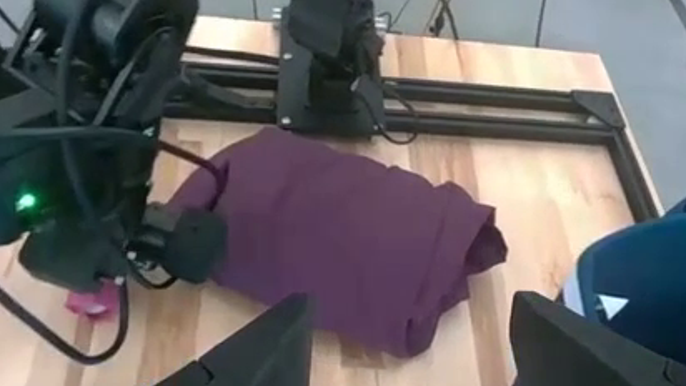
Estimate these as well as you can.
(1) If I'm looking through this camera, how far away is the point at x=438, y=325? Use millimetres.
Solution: 524 millimetres
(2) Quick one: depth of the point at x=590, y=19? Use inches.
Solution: 89.5 inches
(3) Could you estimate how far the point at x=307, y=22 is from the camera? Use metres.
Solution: 0.553 metres
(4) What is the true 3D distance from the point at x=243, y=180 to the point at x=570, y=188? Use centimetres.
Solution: 39.0 centimetres
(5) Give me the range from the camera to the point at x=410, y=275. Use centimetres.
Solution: 47.5 centimetres
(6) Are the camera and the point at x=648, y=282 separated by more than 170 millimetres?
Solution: yes
